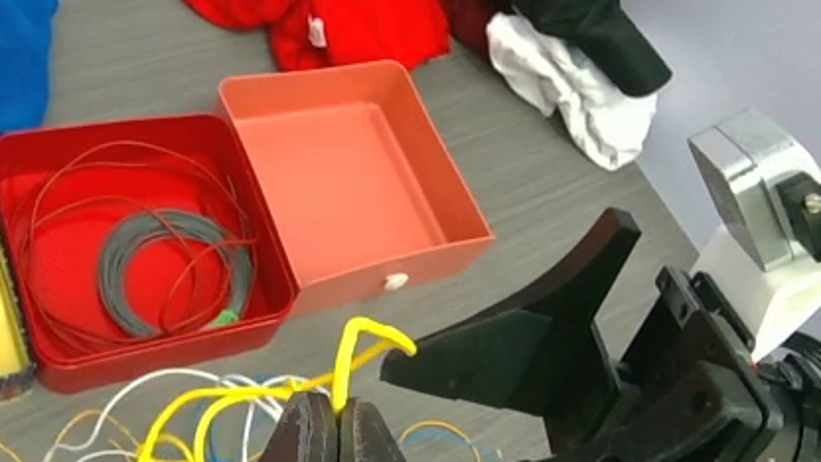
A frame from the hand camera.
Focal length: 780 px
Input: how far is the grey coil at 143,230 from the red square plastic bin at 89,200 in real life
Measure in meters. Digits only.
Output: 0.047
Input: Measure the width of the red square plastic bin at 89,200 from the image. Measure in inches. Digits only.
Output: 7.6
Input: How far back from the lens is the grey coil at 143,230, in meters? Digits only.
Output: 0.609
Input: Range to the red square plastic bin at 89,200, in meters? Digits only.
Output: 0.607
